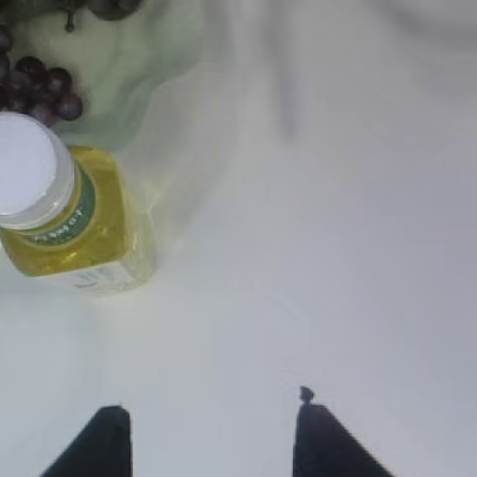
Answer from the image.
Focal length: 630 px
> Test item: indicate whether the yellow bottle at <67, 220> is located left or right of the gripper. Answer in JSON.
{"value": "left"}
> Could you work out how far sideways the hand needs to shift to line up with the dark grape at <69, 105>? (in cm) Answer in JSON. Use signs: + is right.
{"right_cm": -9.3}
> In the gripper frame, how far must I translate up or down so I'm aligned with the yellow bottle at <67, 220>? (in cm) Answer in JSON. Use signs: + is down.
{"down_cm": -0.5}
